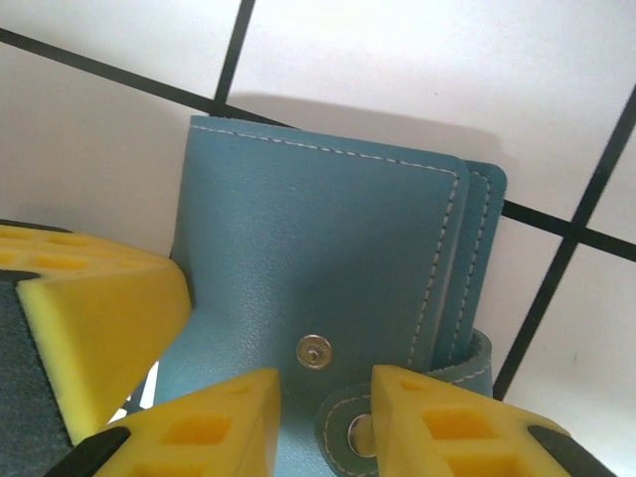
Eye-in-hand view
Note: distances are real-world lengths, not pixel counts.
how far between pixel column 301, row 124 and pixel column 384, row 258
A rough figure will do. 0.04 meters
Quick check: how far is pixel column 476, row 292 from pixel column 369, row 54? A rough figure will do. 0.07 meters
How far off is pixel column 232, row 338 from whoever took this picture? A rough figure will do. 0.10 meters
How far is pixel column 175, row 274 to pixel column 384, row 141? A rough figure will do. 0.06 meters
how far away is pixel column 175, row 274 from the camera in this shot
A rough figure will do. 0.10 meters
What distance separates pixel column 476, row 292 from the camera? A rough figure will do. 0.09 meters
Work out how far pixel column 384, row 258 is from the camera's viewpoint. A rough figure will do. 0.09 meters
